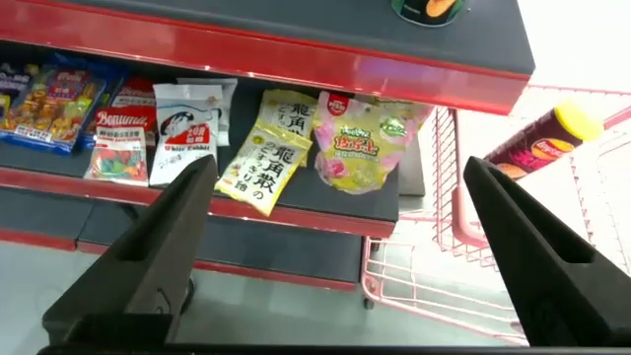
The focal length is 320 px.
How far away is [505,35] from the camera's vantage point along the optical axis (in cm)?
30.1

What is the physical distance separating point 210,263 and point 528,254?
1.012 metres

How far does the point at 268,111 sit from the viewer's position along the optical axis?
28.99 inches

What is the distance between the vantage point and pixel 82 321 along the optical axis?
61mm

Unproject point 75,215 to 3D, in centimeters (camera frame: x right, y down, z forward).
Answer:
(-75.2, 11.3, 102.0)

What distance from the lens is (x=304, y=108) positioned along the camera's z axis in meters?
0.748

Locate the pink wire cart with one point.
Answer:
(463,222)

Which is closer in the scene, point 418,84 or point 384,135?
point 418,84

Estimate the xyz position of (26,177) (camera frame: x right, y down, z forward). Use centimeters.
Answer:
(-58.9, -0.3, 66.3)

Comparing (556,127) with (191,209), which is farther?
(556,127)

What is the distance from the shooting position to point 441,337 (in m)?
1.064

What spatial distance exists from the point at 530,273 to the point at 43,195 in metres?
1.329

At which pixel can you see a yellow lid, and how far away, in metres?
(579, 120), 0.430 metres

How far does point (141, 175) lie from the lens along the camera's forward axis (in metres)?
0.656

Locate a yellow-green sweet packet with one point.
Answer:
[263,162]

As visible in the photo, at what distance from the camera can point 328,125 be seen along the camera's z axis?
22.64 inches

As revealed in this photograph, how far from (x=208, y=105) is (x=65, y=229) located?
0.698m

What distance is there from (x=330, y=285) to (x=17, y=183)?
2.666 ft

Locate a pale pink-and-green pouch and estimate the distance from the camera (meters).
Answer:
(360, 148), 0.583 meters

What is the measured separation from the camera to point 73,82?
2.336ft

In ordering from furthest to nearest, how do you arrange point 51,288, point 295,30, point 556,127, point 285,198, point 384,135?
1. point 51,288
2. point 285,198
3. point 384,135
4. point 556,127
5. point 295,30
